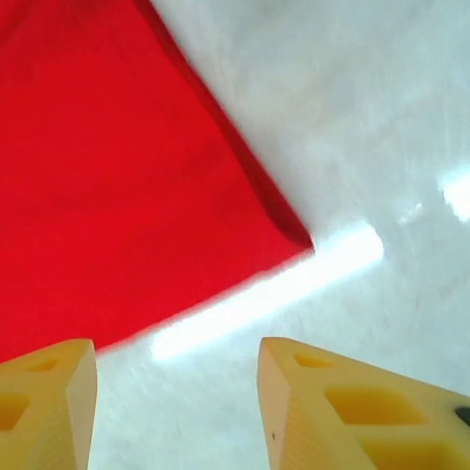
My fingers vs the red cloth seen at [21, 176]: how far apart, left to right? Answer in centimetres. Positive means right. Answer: -6.2
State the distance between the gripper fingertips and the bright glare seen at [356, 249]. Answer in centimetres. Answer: 10.9
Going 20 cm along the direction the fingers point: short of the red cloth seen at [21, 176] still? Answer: No.
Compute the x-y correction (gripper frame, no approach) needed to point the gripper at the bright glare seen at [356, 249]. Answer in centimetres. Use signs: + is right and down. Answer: (7.0, 2.7)
